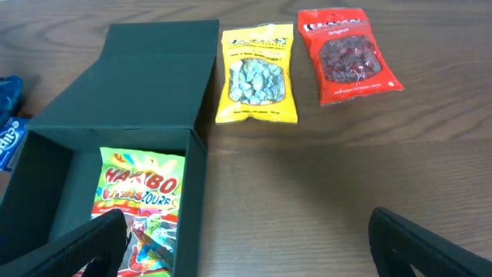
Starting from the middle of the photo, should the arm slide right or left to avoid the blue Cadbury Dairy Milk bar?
right
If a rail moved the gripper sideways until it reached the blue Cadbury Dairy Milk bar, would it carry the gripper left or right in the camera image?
left
